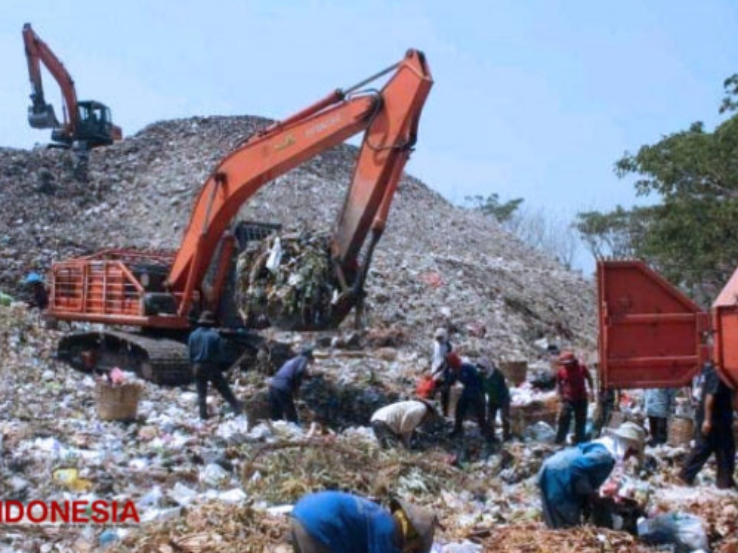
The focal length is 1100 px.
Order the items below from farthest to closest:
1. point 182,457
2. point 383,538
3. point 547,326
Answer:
point 547,326
point 182,457
point 383,538

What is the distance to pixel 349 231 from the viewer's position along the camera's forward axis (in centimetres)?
1090

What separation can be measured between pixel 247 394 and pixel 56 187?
1883 centimetres

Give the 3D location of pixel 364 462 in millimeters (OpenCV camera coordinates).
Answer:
(-35, 1429, 8464)

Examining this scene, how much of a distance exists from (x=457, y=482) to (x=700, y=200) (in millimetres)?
10890

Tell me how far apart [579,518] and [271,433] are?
12.8 ft

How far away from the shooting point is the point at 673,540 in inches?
266

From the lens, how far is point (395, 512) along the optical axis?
4.82 metres

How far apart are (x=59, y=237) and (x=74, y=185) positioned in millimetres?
6693

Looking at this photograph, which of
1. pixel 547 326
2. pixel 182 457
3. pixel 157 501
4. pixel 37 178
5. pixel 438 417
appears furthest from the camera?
pixel 37 178

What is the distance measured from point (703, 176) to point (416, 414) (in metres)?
9.86

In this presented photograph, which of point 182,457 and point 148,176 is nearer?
point 182,457

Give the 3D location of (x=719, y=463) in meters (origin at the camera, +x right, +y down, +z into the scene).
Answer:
(2.79, 1.49, 8.85)

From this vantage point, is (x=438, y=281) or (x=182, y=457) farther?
(x=438, y=281)

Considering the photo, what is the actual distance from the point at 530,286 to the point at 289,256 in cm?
1485

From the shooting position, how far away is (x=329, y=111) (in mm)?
11336

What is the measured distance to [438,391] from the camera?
11.7m

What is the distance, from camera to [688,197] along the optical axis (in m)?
18.2

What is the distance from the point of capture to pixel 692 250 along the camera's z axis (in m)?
18.0

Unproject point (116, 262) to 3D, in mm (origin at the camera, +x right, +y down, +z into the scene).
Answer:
(-3181, -177, 13728)

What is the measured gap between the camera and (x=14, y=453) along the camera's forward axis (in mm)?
8659

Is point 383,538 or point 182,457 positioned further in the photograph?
point 182,457

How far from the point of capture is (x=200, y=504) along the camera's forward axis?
23.3 feet
